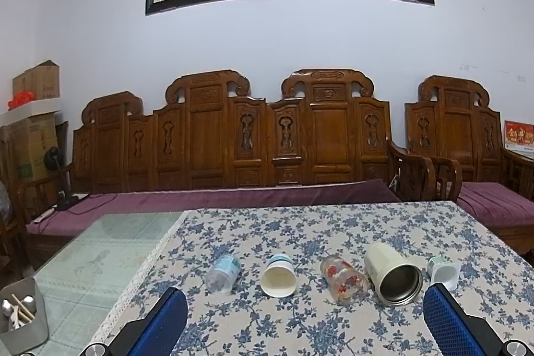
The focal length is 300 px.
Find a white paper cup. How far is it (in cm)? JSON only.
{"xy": [278, 276], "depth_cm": 56.0}
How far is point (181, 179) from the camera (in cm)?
164.3
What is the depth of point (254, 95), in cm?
161.5
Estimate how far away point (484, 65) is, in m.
1.527
